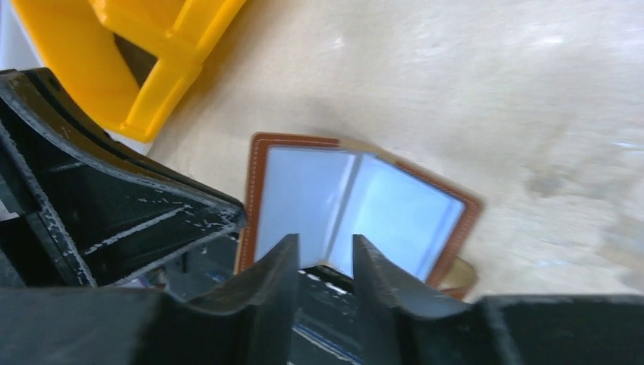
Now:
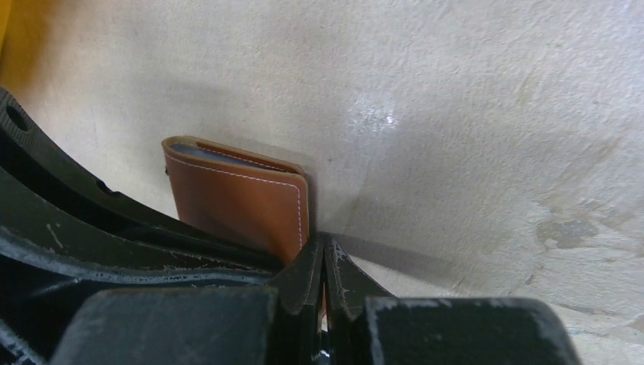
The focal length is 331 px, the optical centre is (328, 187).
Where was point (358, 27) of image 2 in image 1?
[419, 68]
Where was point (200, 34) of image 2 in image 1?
[323, 73]
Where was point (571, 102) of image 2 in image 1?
[537, 104]
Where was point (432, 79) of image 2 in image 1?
[460, 95]
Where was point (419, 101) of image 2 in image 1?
[453, 108]
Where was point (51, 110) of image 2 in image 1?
[201, 124]
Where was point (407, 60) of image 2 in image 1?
[446, 85]
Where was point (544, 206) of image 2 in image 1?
[529, 169]
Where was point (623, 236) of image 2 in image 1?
[578, 186]
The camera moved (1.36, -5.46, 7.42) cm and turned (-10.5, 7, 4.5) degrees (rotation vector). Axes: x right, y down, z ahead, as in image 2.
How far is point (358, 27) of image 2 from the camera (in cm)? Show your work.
Match in image 1: (419, 68)
Lens distortion: small
Corrected for the turn = (419, 68) rotated by (10.5, -7, -4.5) degrees = (370, -8)
Parallax in y = -8 - 27 = -35 px
Pixels from centre = -8 - 187 = -195 px
Depth = (focal length × move down - pixels from centre × move ahead) / parallax = (331 × (-5.46) - (-195) × 7.42) / (-35) = (-1807.26 - (-1446.9)) / (-35) = -360.36 / (-35) = 10.3 cm
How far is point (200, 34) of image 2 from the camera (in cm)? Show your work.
Match in image 1: (323, 73)
Lens distortion: small
Corrected for the turn = (323, 73) rotated by (10.5, -7, -4.5) degrees = (268, 0)
Parallax in x = 268 - 200 = 68 px
Pixels from centre = 268 - 328 = -60 px
Depth = (focal length × move right - pixels from centre × move ahead) / parallax = (331 × 1.36 - (-60) × 7.42) / 68 = (450.16 - (-445.2)) / 68 = 895.36 / 68 = 13.2 cm
